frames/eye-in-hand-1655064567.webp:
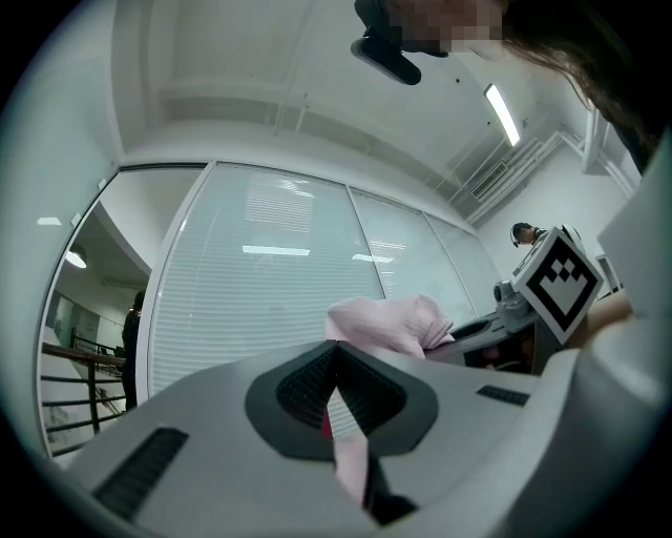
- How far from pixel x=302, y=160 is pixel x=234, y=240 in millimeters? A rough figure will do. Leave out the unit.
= 1063
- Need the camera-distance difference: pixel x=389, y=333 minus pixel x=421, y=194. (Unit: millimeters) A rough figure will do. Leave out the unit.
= -1965
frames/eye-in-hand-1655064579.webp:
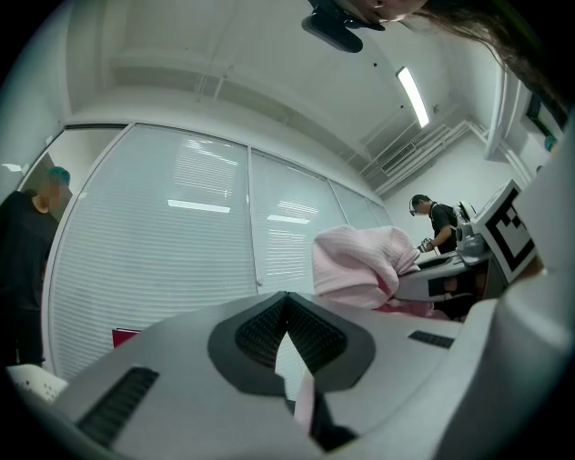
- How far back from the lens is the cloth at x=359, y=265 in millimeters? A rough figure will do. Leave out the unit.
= 136
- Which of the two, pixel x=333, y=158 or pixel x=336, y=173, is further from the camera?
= pixel x=333, y=158
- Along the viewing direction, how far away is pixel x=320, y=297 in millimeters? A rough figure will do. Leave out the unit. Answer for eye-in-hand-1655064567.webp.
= 702
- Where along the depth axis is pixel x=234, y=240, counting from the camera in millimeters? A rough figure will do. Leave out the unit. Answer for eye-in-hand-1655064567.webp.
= 670
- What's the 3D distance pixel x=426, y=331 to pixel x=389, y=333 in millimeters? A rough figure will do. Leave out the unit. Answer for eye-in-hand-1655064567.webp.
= 56
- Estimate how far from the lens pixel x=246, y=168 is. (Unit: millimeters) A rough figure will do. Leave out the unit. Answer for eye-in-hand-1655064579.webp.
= 984
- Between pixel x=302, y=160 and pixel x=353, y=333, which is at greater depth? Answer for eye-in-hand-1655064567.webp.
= pixel x=302, y=160
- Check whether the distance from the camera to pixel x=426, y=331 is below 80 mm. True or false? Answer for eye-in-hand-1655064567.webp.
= False
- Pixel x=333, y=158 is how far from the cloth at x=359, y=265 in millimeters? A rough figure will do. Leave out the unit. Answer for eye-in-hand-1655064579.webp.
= 2641
